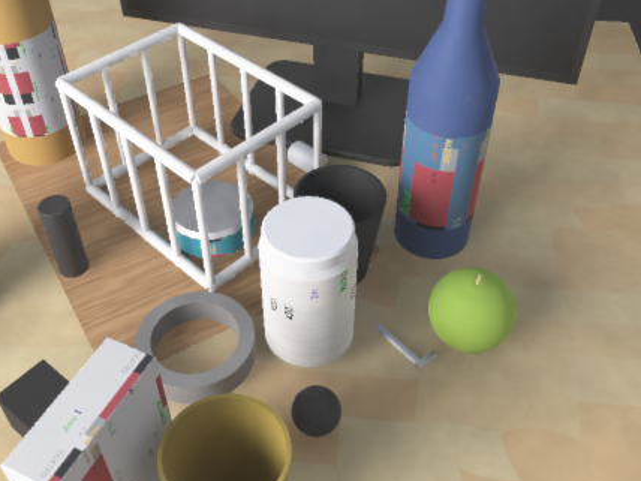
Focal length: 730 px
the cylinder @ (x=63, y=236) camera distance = 0.67 metres
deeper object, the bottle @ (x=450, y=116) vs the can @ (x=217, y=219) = the can
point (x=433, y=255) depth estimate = 0.72 metres
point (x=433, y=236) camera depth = 0.70 metres
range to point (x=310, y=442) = 0.59 metres
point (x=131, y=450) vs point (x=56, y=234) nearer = point (x=131, y=450)
